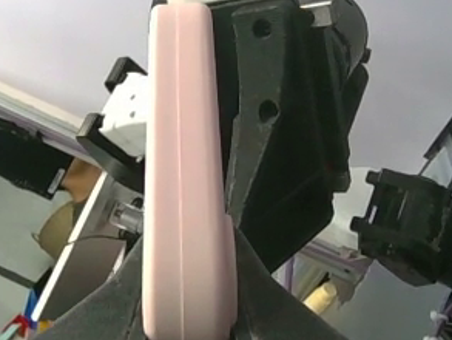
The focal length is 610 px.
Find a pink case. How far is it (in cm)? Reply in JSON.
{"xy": [188, 235], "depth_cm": 9.0}
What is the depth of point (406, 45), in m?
0.777
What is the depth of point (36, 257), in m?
3.240
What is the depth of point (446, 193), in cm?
53.4
